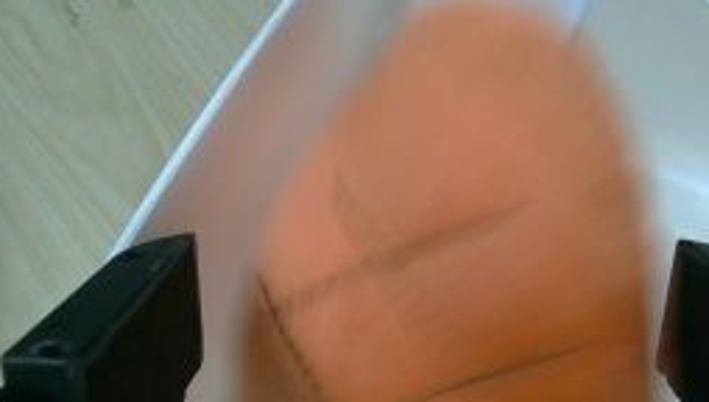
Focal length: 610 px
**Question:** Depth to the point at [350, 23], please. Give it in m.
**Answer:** 0.139

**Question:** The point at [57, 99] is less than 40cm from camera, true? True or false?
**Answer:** True.

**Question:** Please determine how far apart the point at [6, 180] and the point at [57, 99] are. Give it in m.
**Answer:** 0.045

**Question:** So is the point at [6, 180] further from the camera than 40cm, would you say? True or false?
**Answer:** False.

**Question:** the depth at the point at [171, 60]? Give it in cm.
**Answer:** 29.7

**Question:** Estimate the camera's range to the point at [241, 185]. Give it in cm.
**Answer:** 12.7

